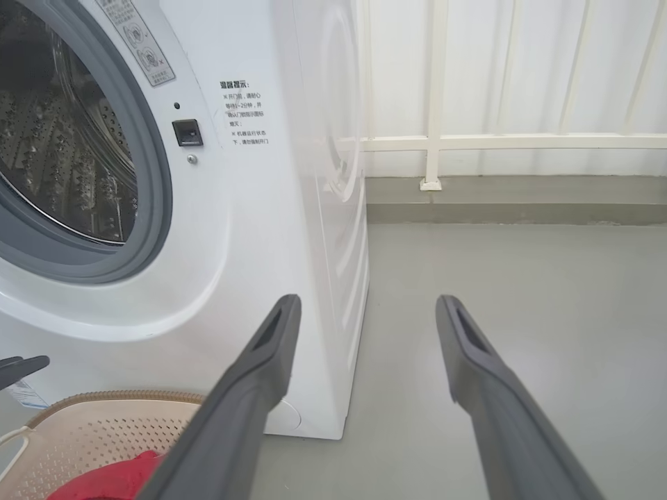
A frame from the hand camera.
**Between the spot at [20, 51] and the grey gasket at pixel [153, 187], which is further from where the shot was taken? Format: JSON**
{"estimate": "spot at [20, 51]"}

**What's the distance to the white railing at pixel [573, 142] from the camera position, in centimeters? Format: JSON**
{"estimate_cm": 108.7}

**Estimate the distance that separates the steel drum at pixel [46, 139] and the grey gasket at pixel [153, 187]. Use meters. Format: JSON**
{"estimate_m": 0.481}

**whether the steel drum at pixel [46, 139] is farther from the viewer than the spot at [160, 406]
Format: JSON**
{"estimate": true}

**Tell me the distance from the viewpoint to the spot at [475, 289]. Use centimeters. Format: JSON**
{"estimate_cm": 83.6}

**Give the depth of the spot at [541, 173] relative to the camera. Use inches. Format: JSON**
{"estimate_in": 50.0}

